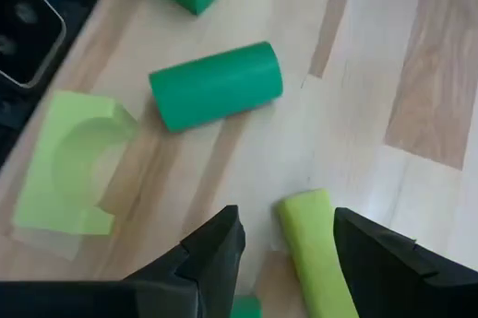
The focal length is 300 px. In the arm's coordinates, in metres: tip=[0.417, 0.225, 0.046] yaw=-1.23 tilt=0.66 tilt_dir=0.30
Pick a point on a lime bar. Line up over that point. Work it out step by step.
Lime bar: pixel (316, 253)
Going straight down, the gripper lands at: (280, 228)
Error right in the image ≈ 0.016 m
Error up in the image ≈ -0.012 m
Image right, in the arm's axes = (cos(yaw), sin(yaw)) = (cos(-1.23), sin(-1.23)) = (0.334, -0.942)
Image up, in the arm's axes = (-sin(yaw), cos(yaw)) = (0.942, 0.334)
Move = error right × image right + error up × image up = 0.016 × (0.334, -0.942) + (-0.012) × (0.942, 0.334) = (-0.006, -0.019) m
Goal = tip + move = (0.417, 0.225) + (-0.006, -0.019) = (0.411, 0.206) m
Length of the move = √((-0.006)² + (-0.019)²) = 0.01992 m
Lined up before moving (within 0.02 m)? 0.01992 < 0.02, so yes
